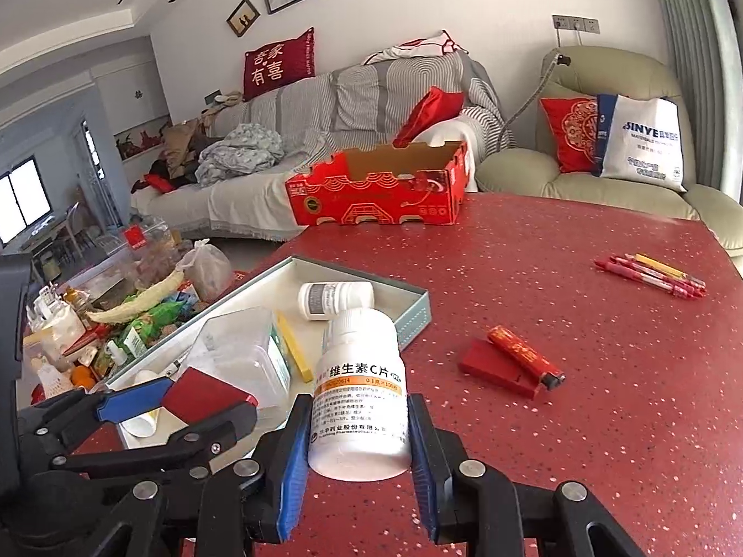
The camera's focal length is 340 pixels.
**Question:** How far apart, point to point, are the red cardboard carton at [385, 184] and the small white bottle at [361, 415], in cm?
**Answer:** About 46.9 centimetres.

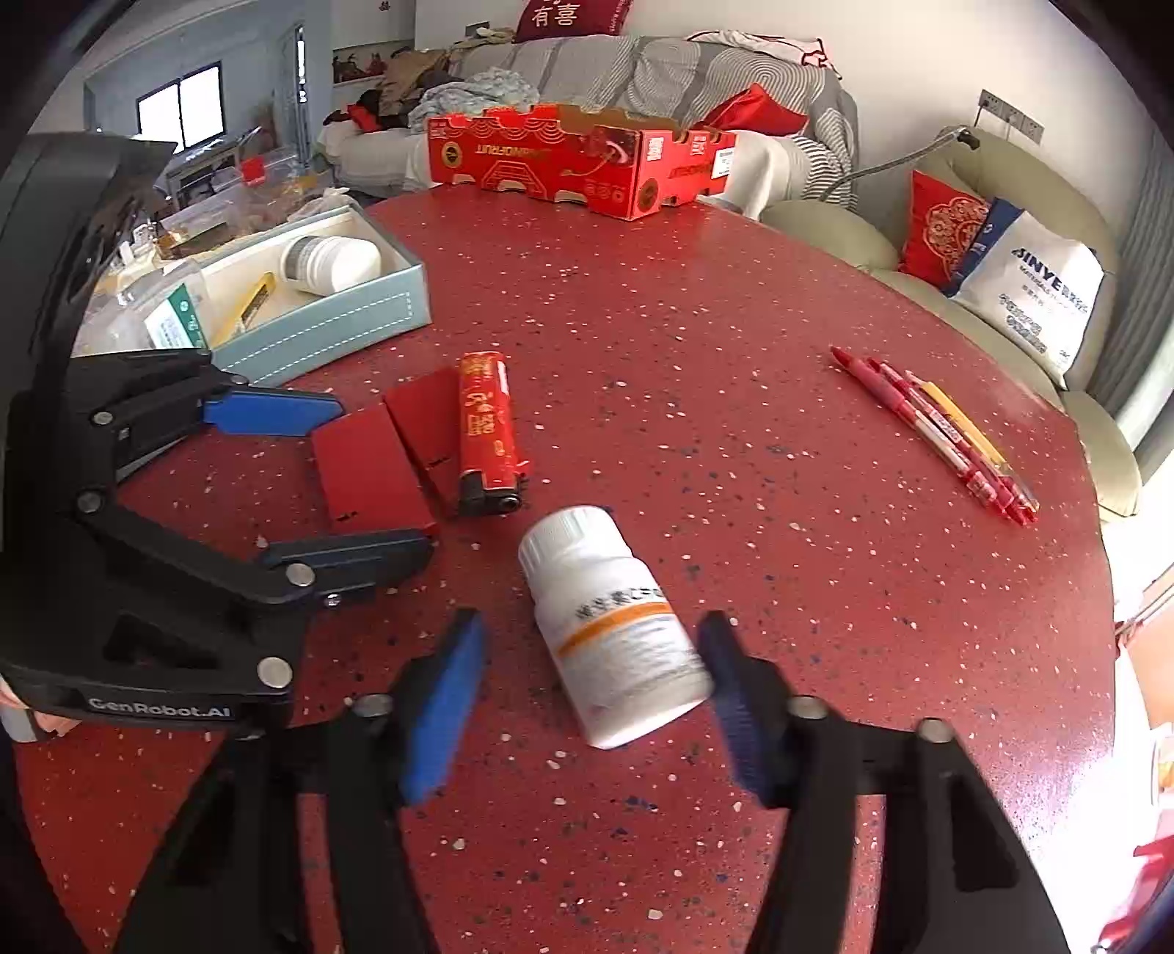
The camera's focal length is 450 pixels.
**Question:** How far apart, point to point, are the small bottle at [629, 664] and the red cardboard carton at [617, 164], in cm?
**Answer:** About 39.5 centimetres.

